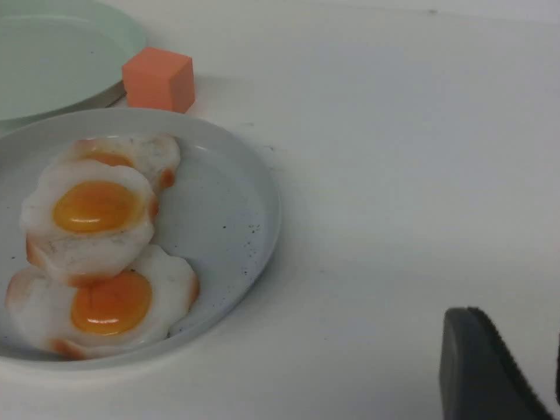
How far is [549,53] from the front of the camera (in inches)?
19.55

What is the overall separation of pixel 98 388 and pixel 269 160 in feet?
0.592

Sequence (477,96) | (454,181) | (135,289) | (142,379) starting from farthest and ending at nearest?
(477,96)
(454,181)
(135,289)
(142,379)

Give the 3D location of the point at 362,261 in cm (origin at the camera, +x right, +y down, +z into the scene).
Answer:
(4.7, 2.9, 29.8)

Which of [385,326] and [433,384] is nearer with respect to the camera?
[433,384]

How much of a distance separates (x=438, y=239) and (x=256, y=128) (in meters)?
0.155

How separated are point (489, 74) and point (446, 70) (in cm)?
3.8

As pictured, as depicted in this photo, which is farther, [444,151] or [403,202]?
[444,151]

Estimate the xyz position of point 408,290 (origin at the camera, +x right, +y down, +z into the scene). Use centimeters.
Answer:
(7.0, 4.4, 28.4)

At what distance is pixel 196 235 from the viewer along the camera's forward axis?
0.303 m

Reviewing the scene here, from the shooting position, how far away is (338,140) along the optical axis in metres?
0.380

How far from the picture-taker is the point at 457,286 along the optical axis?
0.944ft

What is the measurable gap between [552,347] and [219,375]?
0.167m

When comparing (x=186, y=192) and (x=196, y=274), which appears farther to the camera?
(x=186, y=192)

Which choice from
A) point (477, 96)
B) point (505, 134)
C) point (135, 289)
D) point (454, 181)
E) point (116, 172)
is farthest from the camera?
point (477, 96)

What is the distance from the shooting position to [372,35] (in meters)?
0.504

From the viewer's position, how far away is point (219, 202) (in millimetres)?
323

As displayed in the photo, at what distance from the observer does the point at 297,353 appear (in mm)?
254

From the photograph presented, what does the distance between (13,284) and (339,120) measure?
241 millimetres

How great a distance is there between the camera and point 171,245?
0.974ft

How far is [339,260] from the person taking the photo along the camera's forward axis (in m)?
0.298

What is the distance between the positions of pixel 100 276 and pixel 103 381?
51 millimetres

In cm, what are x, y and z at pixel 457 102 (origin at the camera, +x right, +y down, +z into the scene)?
(14.4, -8.8, 42.5)
